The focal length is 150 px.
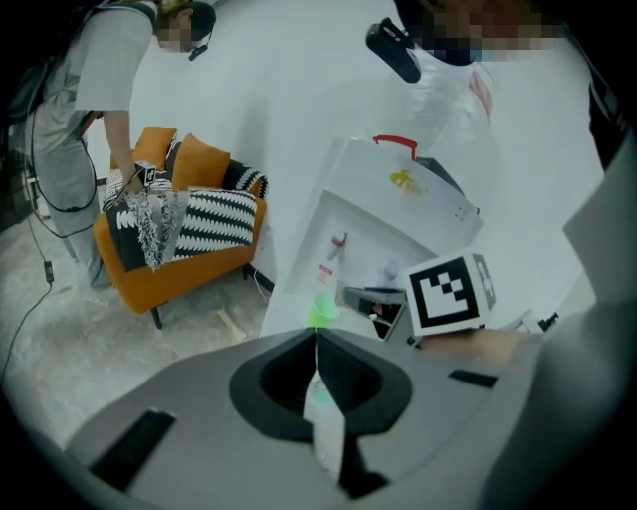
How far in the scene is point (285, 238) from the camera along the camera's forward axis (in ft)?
2.456

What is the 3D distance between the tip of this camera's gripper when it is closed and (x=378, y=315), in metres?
0.094

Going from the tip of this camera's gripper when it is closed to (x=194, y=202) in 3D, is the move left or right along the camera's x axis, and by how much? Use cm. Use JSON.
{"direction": "left", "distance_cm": 40.2}

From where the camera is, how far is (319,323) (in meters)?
0.333

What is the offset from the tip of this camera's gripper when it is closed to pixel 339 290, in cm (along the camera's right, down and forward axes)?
(3.1, 0.8, 14.8)

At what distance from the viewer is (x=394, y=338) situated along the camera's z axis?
134mm

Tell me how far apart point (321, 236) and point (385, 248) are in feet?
0.405

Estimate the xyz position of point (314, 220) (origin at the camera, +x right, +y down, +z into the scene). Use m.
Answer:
(-0.007, -0.067, 0.282)

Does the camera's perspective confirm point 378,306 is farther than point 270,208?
No

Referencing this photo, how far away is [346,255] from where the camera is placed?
0.313 meters

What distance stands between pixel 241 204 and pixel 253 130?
18.08 inches

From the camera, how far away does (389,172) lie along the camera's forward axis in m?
0.198

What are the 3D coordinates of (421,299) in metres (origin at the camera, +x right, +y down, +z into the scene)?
(0.095, 0.040, 0.118)

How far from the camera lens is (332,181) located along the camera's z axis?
9.41 inches

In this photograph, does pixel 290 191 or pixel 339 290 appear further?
pixel 290 191

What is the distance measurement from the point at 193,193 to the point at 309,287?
49.7 centimetres

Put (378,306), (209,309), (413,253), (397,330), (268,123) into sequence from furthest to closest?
(209,309)
(268,123)
(413,253)
(378,306)
(397,330)

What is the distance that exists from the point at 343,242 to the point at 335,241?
14 millimetres

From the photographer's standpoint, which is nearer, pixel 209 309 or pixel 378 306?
pixel 378 306

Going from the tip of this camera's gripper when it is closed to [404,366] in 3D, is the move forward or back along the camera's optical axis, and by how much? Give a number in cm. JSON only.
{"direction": "back", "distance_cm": 6.0}

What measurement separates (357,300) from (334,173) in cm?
20.4

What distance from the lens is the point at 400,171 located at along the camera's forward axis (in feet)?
0.628

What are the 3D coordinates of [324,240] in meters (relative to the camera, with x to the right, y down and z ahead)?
(0.015, -0.030, 0.301)

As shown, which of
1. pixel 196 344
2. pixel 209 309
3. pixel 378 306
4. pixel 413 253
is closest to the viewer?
pixel 378 306

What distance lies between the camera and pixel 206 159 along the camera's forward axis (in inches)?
22.70

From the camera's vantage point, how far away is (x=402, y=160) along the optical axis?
7.30 inches

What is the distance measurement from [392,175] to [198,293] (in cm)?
100.6
